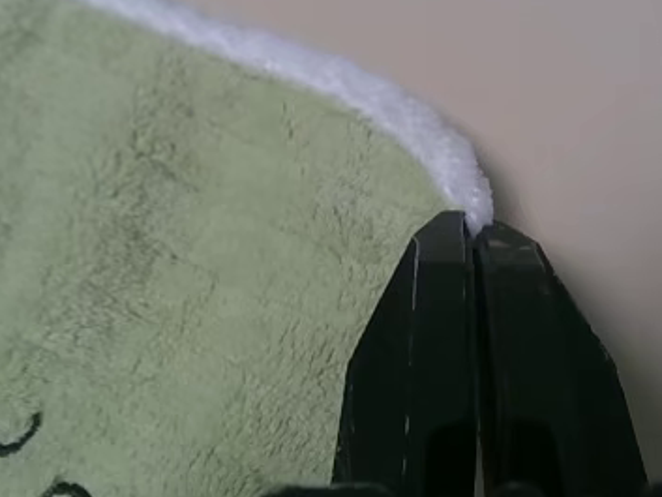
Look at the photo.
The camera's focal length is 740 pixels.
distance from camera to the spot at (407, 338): 9.7 cm
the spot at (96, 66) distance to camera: 15.6 cm
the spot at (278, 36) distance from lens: 15.6 cm
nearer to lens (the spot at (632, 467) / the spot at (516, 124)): The spot at (632, 467)
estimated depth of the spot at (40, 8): 16.5 cm
